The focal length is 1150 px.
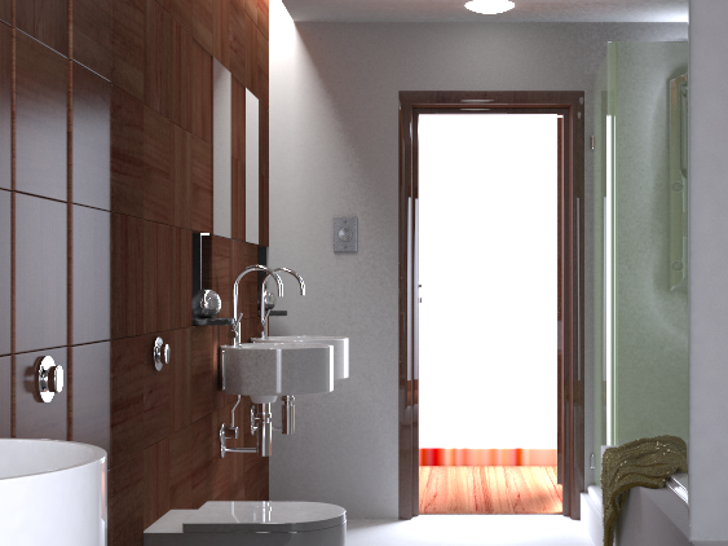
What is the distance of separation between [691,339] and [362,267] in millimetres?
840

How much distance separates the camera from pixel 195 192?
9.48 feet

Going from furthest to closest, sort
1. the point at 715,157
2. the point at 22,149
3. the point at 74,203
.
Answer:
the point at 715,157 → the point at 74,203 → the point at 22,149

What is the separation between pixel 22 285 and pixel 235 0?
96 cm

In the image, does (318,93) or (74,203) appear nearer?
(74,203)

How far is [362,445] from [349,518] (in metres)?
0.18

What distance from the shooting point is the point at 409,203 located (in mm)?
2848

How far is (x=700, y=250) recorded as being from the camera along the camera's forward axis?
2.81 m

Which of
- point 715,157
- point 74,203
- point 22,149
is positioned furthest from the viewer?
point 715,157

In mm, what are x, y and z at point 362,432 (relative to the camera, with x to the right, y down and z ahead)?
(-2, 396, 2850)

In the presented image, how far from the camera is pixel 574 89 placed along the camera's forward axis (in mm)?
2818

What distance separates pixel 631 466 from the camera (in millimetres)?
2797

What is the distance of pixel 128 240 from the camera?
2900 mm

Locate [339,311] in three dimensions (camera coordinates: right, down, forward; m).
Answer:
(-0.06, 0.09, 2.86)

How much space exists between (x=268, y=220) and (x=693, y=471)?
1.23 m

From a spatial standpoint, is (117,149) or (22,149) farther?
(117,149)

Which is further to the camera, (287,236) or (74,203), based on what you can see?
(287,236)

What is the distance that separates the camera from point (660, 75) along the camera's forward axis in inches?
110

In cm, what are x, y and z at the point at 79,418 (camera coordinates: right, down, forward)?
(-64, 33, 265)

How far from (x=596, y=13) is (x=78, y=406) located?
155cm

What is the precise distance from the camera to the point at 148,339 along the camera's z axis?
289 cm

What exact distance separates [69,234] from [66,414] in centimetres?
40

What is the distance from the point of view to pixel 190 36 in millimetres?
2895
